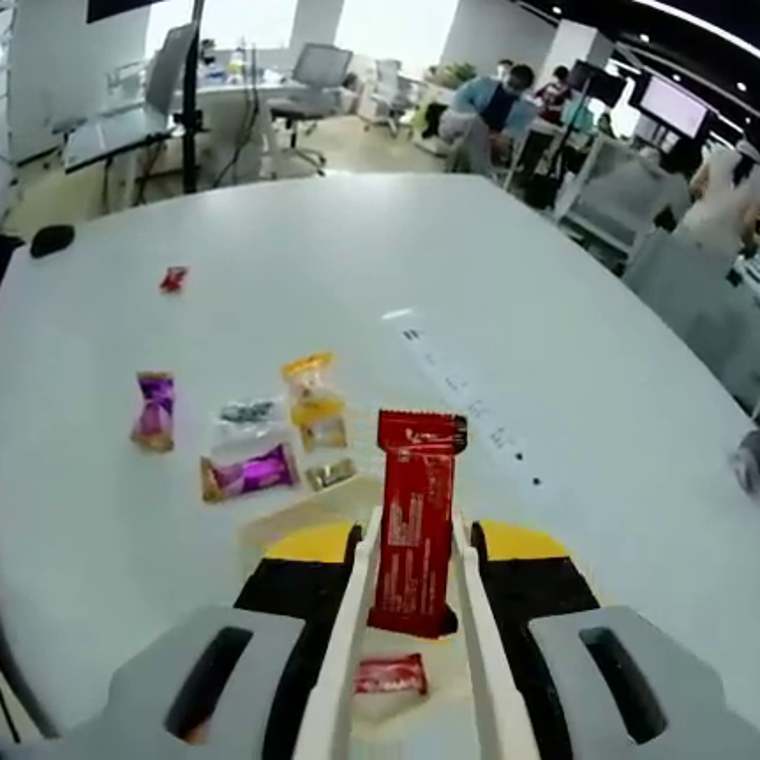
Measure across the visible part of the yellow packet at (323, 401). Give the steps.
Physical size: about 5.0 cm
Endpoints: (292, 407), (341, 398)
Size in the image = sqrt((341 - 292)^2 + (407 - 398)^2) = 50 px
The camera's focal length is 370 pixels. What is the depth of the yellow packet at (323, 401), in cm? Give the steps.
Depth = focal length * physical size / size in the image = 370 * 5.0 / 50 = 37.0 cm
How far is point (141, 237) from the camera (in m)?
0.468
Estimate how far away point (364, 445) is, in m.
0.345
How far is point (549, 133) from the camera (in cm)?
315.1
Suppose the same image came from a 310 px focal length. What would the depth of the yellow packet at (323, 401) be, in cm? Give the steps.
Depth = focal length * physical size / size in the image = 310 * 5.0 / 50 = 31.0 cm
